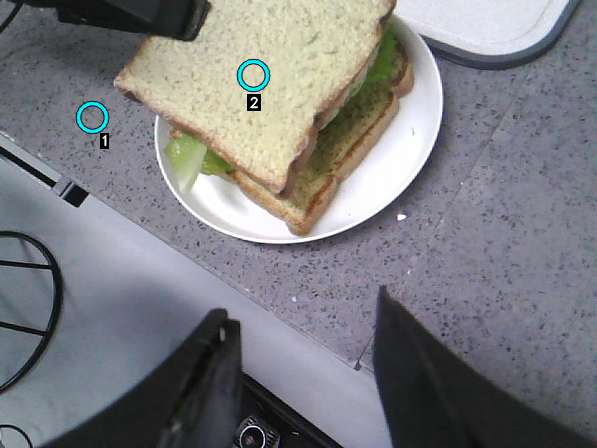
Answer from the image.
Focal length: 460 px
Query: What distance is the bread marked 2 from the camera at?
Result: About 9.5 inches.
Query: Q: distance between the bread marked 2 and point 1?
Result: About 6.5 inches.
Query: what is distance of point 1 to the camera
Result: About 13.6 inches.
